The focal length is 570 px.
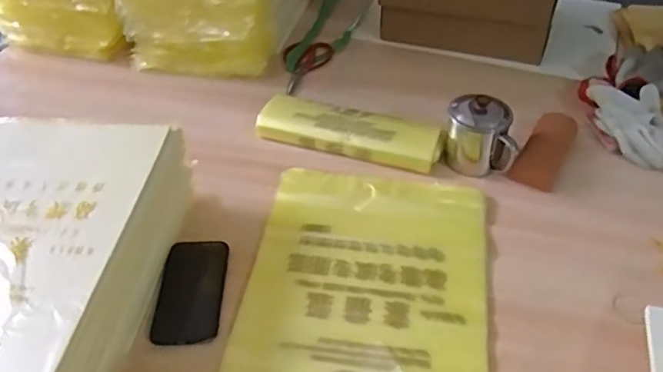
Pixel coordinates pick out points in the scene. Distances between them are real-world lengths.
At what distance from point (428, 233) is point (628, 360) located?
0.915 feet

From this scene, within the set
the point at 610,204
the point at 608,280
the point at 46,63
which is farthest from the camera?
the point at 46,63

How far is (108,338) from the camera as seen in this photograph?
58.1 centimetres

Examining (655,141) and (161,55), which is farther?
(161,55)

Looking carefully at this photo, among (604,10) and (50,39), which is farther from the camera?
(604,10)

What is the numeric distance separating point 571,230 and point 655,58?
0.473 m

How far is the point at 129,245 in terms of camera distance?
2.073 ft

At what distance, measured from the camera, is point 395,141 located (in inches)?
35.69

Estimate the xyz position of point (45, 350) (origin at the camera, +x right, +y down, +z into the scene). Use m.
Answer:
(-0.249, 0.143, 0.496)

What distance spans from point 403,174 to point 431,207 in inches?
3.01

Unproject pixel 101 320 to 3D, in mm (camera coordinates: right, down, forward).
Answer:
(-230, 135, 569)

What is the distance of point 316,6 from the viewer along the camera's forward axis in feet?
4.498

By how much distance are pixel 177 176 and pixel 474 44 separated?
2.187 ft

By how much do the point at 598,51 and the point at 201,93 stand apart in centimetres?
83.4

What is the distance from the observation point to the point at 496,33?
43.61 inches

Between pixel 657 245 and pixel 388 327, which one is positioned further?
pixel 657 245

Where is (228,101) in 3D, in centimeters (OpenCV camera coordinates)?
(-18.6, -15.3, 103.1)

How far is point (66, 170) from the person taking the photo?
0.680m

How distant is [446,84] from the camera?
3.567 ft

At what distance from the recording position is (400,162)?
2.916ft

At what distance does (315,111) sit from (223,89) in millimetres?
207

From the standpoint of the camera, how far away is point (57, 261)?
575 mm

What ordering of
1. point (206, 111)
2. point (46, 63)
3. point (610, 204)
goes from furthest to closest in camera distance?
point (46, 63), point (206, 111), point (610, 204)
